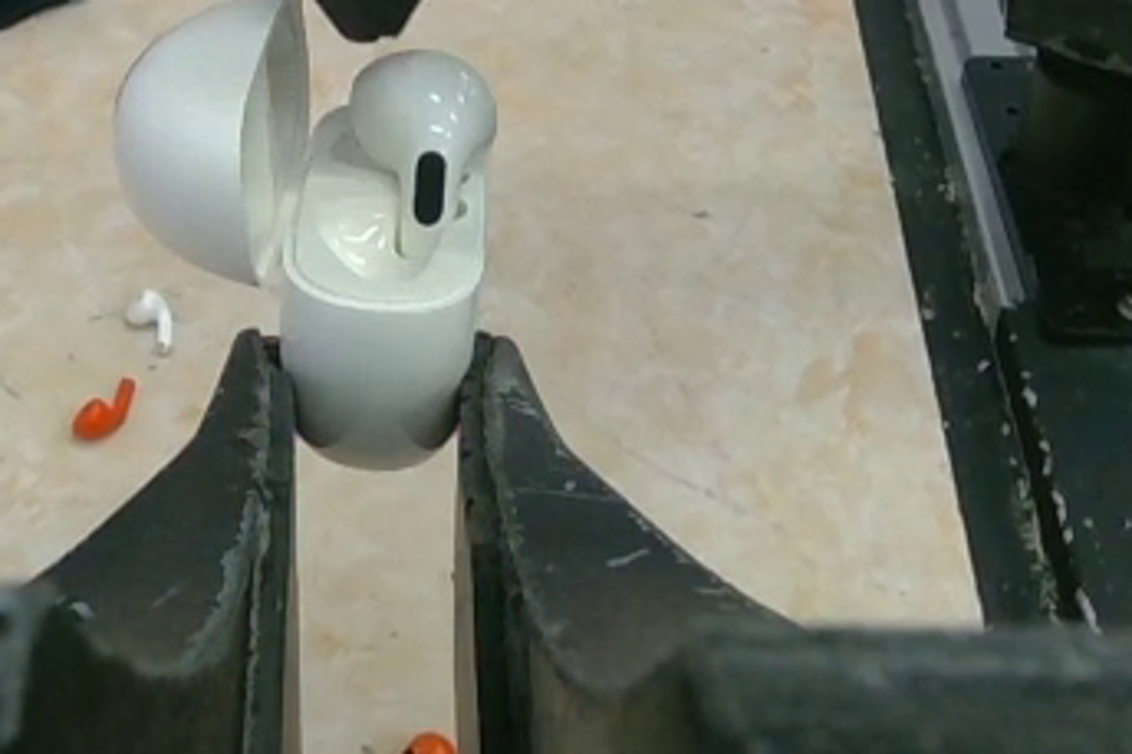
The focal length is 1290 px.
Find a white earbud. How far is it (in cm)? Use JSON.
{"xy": [419, 103], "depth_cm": 13.1}
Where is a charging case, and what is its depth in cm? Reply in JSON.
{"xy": [274, 202], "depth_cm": 12.8}
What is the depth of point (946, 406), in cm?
49.3
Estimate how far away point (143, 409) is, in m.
0.504
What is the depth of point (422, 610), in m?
0.425
